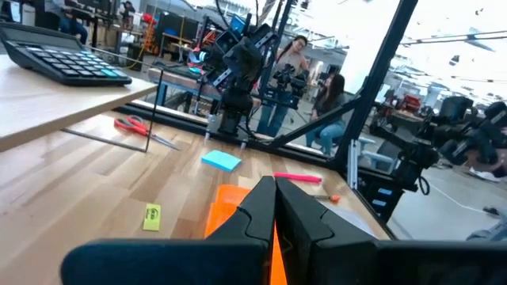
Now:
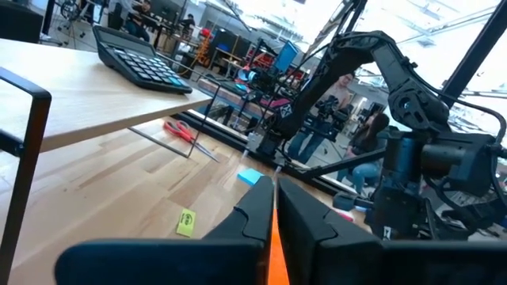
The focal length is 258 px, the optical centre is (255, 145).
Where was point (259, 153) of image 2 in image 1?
[221, 134]
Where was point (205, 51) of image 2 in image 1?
[152, 39]
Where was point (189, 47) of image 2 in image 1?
[133, 37]
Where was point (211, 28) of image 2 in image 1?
[153, 12]
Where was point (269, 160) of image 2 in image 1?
[232, 138]
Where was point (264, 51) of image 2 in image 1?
[212, 29]
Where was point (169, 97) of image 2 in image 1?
[106, 91]
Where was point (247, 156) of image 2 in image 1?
[209, 138]
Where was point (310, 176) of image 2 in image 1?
[276, 146]
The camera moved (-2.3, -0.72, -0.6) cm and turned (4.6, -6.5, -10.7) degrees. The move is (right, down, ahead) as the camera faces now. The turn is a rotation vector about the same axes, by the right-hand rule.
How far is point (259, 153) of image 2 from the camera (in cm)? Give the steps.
Match in image 1: (221, 134)
Lens distortion: small
Without the rotation = (221, 134) rotated by (-4.6, 6.5, 10.7) degrees = (251, 151)
Disparity in x = 251 - 259 = -8 px, too small to triangulate
Depth: about 76.6 cm
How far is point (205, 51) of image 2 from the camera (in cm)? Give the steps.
Match in image 1: (152, 39)
Lens distortion: small
Without the rotation = (152, 39) rotated by (-4.6, 6.5, 10.7) degrees = (205, 52)
Disparity in y = 52 - 51 = 1 px, too small to triangulate
Depth: about 367.1 cm
